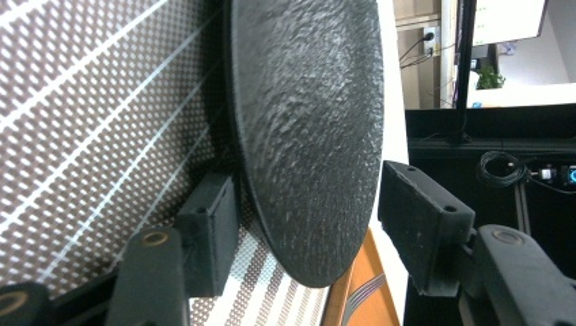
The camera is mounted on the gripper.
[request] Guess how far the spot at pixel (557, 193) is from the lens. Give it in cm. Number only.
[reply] 123.6
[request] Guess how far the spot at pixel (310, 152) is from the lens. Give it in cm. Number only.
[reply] 15.9
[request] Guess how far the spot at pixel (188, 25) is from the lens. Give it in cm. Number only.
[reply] 9.1
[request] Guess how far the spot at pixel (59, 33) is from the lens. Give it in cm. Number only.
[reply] 6.1
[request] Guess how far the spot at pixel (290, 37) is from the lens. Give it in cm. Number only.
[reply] 13.3
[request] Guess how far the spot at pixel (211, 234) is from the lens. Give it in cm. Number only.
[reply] 6.5
